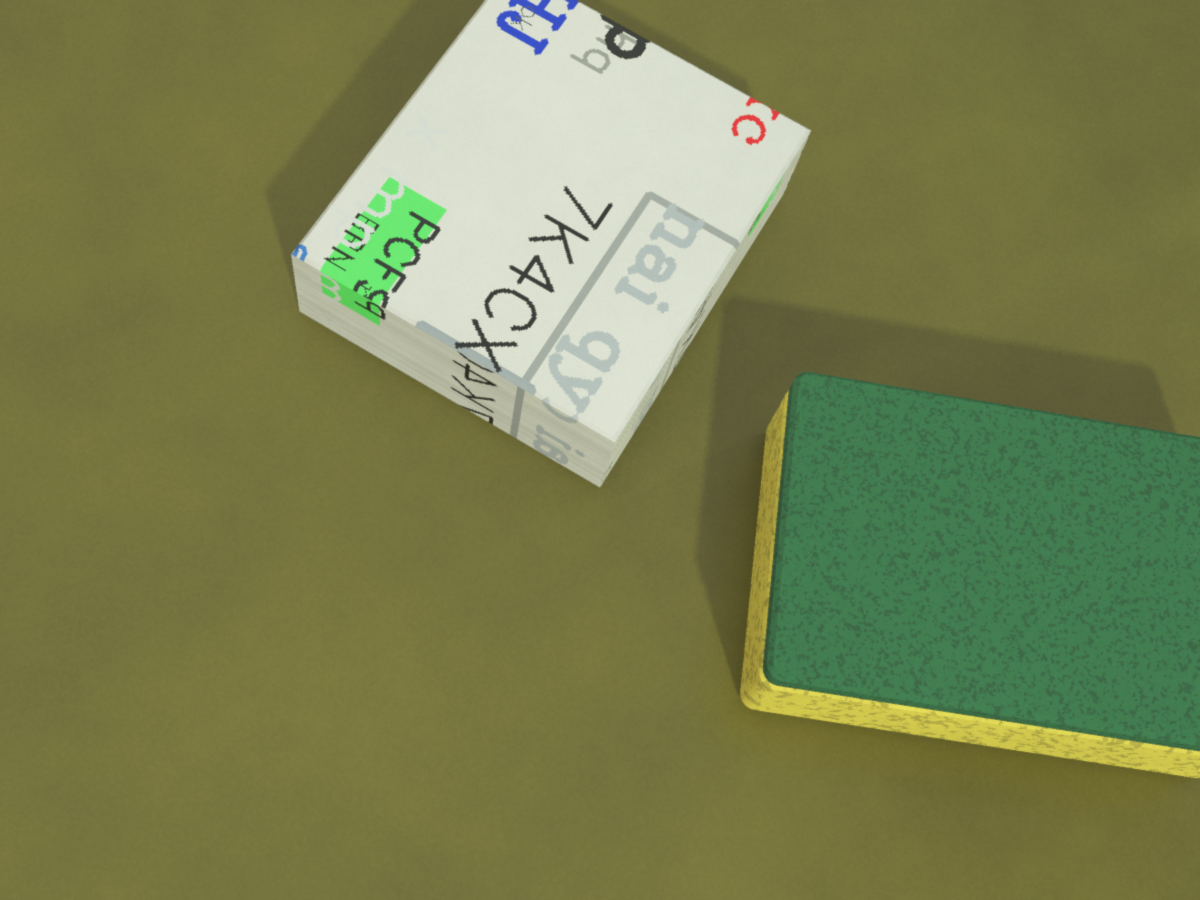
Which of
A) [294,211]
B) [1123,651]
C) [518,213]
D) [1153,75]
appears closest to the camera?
[1123,651]

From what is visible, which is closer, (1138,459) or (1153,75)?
(1138,459)

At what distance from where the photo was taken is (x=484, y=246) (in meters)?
0.32

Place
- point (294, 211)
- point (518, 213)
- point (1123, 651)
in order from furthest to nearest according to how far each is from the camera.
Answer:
point (294, 211), point (518, 213), point (1123, 651)

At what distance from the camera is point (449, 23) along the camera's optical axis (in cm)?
36.8

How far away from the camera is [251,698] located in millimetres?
308

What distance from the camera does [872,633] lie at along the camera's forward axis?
0.972ft

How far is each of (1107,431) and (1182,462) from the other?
1.6cm

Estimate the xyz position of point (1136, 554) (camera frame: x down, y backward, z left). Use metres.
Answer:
(0.020, -0.308, -0.104)

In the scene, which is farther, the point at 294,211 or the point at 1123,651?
the point at 294,211

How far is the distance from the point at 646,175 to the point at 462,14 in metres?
0.07

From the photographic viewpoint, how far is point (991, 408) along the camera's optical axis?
12.43 inches

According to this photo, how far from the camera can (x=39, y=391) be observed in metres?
0.33

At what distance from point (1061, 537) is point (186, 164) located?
0.20m

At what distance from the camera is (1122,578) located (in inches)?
12.04

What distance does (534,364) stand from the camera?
0.31 meters

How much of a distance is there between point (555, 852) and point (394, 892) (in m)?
0.03

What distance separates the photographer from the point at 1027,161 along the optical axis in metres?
0.37

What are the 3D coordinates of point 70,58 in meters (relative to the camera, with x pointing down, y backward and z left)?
(-0.087, -0.353, 0.117)

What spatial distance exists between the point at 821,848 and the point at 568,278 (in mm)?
122

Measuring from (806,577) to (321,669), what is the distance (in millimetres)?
96

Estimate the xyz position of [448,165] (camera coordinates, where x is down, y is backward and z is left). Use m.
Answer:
(-0.058, -0.323, 0.031)

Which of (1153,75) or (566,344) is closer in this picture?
(566,344)
